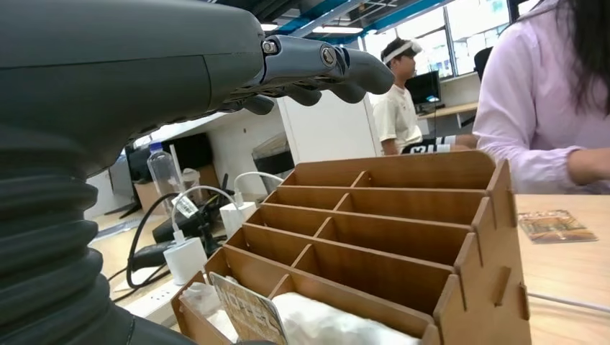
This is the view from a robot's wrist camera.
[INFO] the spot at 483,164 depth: 18.0 centimeters.
